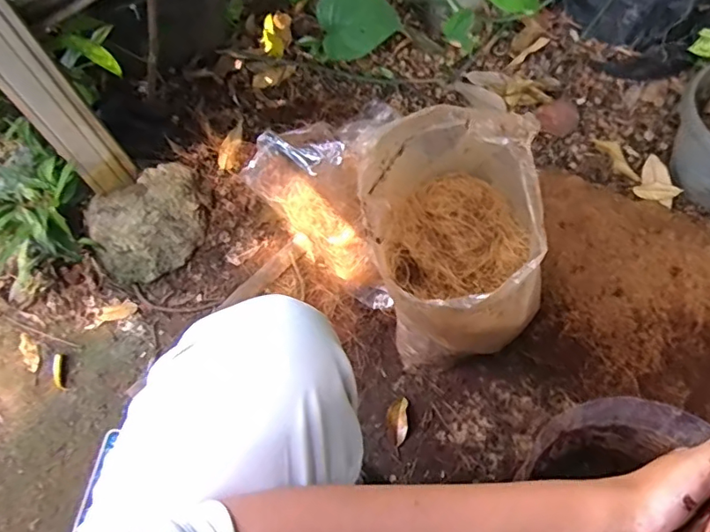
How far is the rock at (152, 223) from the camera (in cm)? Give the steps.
Endpoints: (97, 254), (201, 200)
Real span: about 20.8 cm
Apparent span = sqrt((201 - 97)^2 + (254 - 200)^2) = 117 px
Focal length: about 530 px
Depth = focal length * real span / apparent span = 530 * 20.8 / 117 = 94.2 cm
